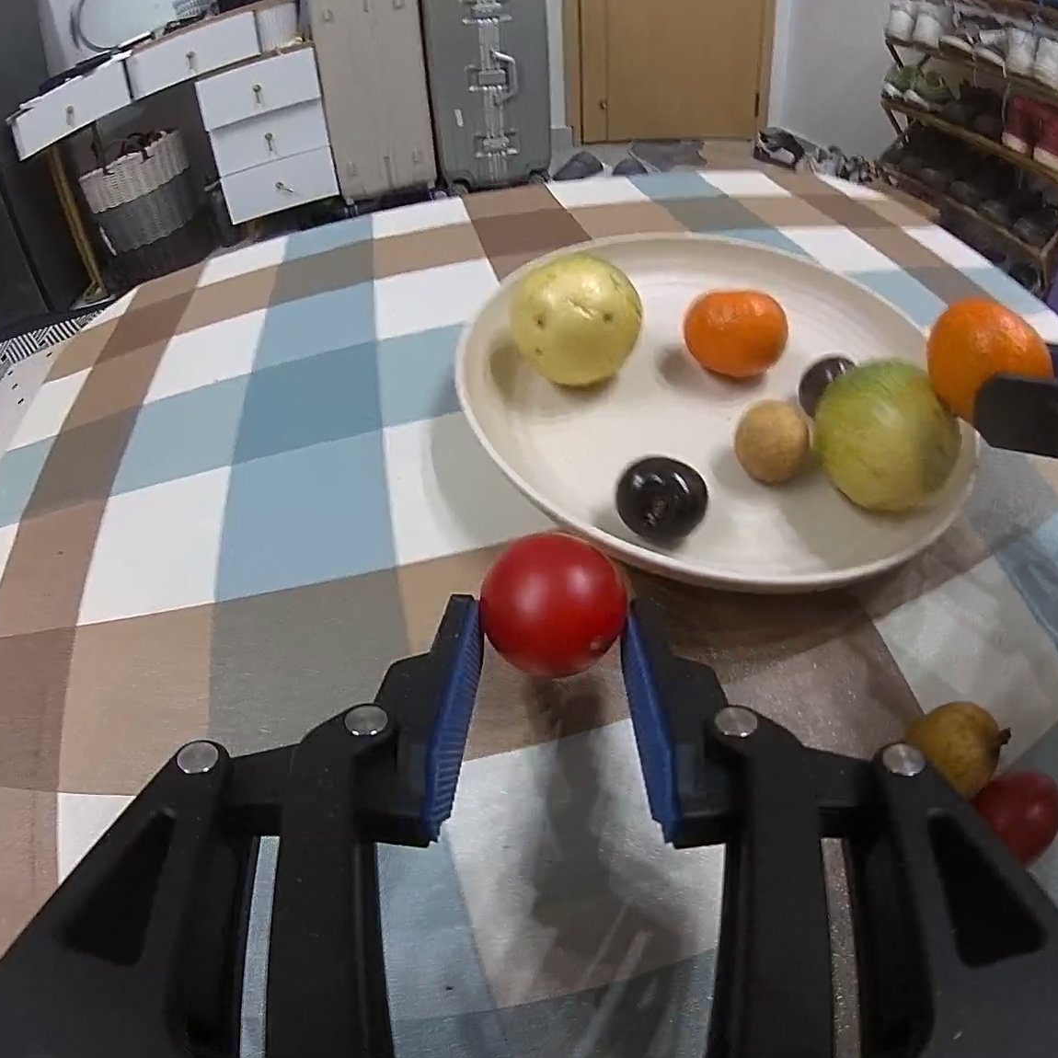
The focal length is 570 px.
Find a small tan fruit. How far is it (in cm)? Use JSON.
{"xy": [772, 442], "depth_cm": 19.9}
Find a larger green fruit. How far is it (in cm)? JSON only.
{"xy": [887, 435], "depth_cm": 16.3}
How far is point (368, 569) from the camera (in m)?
0.20
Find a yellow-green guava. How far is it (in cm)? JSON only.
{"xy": [577, 318], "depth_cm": 21.5}
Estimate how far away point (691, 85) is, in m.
2.08
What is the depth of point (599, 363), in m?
0.23
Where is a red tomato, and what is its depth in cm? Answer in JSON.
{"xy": [554, 603], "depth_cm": 11.9}
